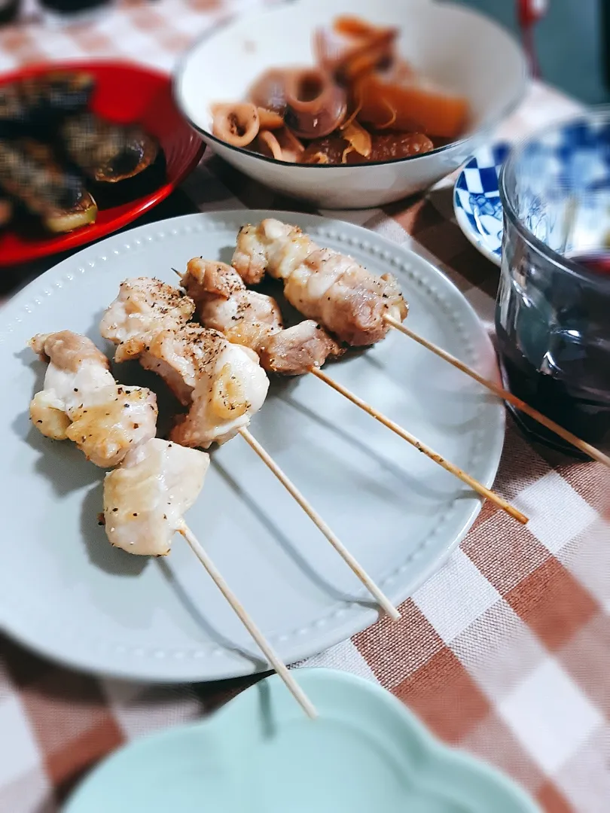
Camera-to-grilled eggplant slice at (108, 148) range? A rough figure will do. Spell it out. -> Forty-six centimetres.
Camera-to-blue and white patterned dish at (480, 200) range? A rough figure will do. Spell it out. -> Forty-two centimetres.
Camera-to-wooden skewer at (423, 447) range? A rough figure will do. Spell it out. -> Thirty-three centimetres.
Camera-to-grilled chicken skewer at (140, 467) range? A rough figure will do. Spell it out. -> Thirty-three centimetres.
